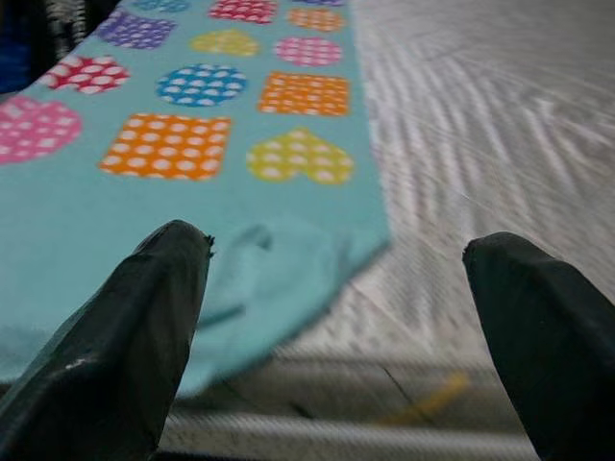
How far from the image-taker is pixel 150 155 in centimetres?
45.8

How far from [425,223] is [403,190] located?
5.4 cm

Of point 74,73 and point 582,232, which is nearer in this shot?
point 582,232

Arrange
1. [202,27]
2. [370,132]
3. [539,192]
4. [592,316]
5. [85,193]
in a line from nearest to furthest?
[592,316] → [85,193] → [539,192] → [370,132] → [202,27]

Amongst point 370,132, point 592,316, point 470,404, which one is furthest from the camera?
point 370,132

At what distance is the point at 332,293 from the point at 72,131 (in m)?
0.386

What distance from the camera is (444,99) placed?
0.630 m

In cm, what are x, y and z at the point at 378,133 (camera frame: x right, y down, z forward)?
(9.7, -12.9, 53.8)

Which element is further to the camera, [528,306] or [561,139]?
[561,139]

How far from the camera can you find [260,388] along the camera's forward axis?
29.9cm

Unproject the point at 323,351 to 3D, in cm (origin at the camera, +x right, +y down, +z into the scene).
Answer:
(1.2, 9.6, 30.3)

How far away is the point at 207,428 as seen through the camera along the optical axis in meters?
0.325

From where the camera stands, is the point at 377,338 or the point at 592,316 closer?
the point at 592,316

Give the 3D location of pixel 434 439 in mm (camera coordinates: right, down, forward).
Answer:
(104, 173, 319)

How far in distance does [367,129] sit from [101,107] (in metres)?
0.361

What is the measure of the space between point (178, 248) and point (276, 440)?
1.013 feet

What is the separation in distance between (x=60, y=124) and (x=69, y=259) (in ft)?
0.781

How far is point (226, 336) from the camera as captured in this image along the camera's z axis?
0.967 ft

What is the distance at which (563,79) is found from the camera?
2.409 feet

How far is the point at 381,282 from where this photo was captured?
356mm

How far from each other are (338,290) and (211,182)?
19.0cm

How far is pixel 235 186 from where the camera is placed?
1.406 feet

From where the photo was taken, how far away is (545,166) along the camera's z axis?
0.517 metres
